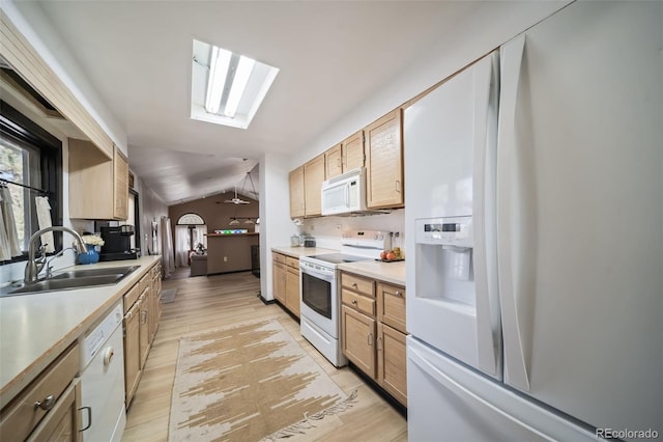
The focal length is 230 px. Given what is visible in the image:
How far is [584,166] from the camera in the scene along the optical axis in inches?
22.8

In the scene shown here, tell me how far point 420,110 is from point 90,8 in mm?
1818

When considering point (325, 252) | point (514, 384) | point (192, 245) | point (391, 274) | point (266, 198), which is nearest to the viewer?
point (514, 384)

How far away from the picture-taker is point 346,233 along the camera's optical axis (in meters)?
2.80

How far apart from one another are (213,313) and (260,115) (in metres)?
2.80

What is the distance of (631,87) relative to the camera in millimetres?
521

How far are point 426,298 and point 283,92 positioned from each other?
2016 millimetres

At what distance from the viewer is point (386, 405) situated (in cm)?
158

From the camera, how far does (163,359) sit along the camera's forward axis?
2.17 meters

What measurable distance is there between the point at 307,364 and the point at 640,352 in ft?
6.70

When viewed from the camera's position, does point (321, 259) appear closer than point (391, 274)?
No

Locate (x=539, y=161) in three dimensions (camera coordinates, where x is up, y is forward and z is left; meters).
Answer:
(0.17, 0.65, -0.59)

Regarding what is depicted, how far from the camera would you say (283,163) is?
3834 mm

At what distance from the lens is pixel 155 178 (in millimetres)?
5312

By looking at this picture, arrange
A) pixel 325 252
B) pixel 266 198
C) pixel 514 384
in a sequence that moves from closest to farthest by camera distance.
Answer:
pixel 514 384
pixel 325 252
pixel 266 198

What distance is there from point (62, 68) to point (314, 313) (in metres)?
2.56

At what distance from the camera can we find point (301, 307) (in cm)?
256

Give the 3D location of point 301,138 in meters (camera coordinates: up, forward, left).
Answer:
(1.14, 3.14, 0.41)

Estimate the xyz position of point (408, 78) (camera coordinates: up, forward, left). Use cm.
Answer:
(111, 177, -60)

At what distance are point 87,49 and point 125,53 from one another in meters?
0.21

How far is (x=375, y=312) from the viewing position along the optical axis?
1.59 metres

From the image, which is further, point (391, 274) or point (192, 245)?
point (192, 245)
